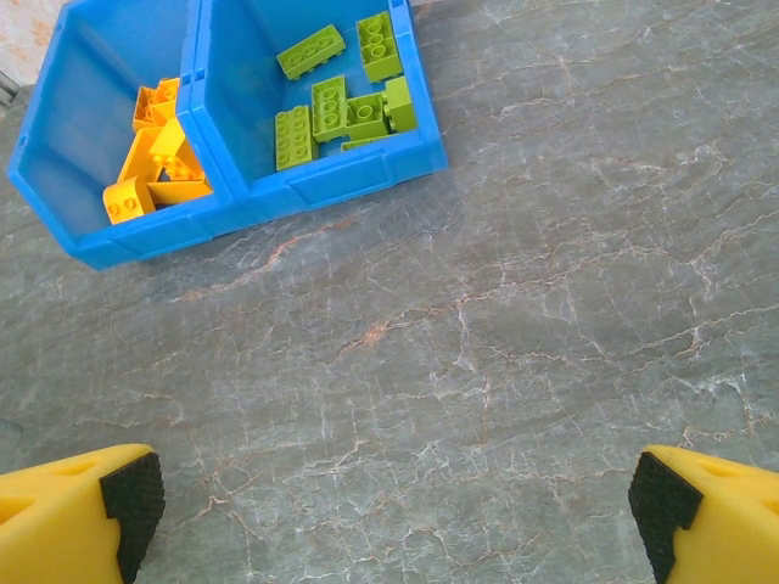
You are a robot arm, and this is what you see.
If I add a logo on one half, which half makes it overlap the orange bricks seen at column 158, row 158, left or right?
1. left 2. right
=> 1.
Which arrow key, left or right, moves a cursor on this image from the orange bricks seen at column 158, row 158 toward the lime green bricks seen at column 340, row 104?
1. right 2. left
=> 1.
